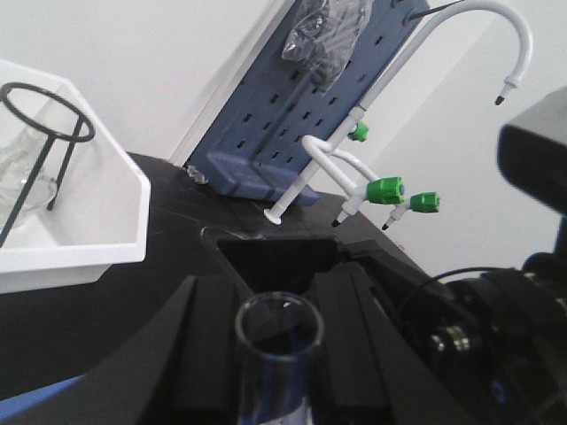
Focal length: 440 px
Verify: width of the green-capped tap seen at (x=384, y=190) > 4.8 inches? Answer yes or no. no
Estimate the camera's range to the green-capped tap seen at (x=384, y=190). 25.2 inches
